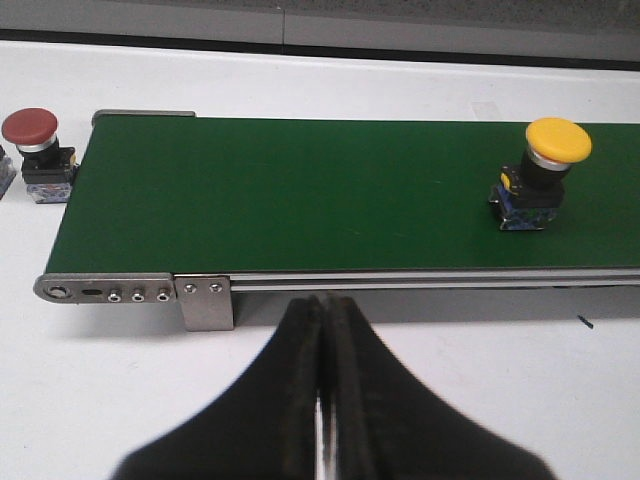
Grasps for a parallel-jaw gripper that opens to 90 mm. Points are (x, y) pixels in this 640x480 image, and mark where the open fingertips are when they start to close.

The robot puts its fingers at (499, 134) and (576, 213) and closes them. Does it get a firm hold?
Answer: Yes

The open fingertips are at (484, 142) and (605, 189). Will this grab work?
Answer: Yes

